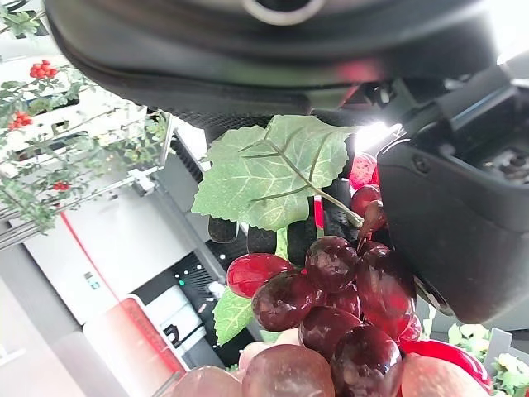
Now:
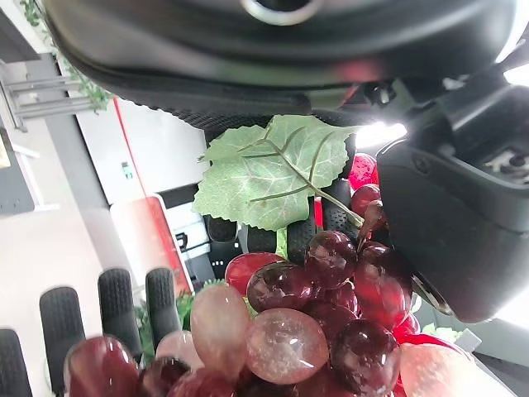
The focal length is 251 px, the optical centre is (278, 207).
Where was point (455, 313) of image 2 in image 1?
on the gripper
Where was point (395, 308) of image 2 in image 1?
moved
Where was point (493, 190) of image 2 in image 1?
on the gripper
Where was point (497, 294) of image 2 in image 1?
on the gripper
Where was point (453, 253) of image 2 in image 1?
on the gripper
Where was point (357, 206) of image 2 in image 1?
on the gripper
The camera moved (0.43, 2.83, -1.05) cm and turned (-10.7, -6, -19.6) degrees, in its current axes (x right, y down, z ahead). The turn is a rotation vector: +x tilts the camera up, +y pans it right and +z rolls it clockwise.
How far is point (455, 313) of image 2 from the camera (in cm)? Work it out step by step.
Same point in image 1: it moves with the camera, so can't triangulate
Estimated depth ≈ 7.8 cm
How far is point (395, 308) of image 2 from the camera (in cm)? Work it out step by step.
Same point in image 1: it moved, so can't triangulate
Estimated depth ≈ 8.2 cm
